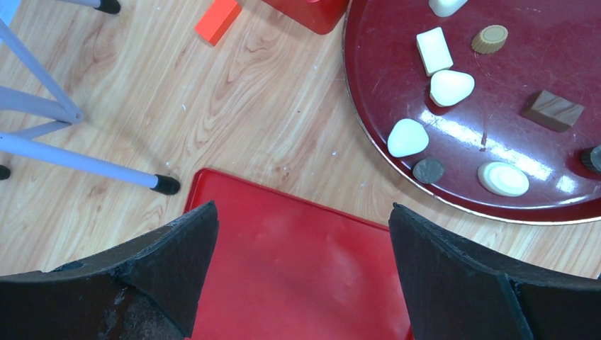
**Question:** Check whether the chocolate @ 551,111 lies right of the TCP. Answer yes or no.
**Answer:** yes

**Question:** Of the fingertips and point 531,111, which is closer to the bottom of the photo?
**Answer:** the fingertips

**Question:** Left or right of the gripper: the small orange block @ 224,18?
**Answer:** left

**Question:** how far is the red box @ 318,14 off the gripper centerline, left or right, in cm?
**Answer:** right: 1.2 centimetres

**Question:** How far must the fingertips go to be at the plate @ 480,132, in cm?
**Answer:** approximately 19.9 centimetres

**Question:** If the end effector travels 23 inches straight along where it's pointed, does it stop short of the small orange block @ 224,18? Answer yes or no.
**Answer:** no

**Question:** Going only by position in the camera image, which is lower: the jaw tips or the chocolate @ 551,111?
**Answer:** the jaw tips

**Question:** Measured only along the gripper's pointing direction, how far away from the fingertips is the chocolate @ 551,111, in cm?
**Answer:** approximately 10.9 centimetres

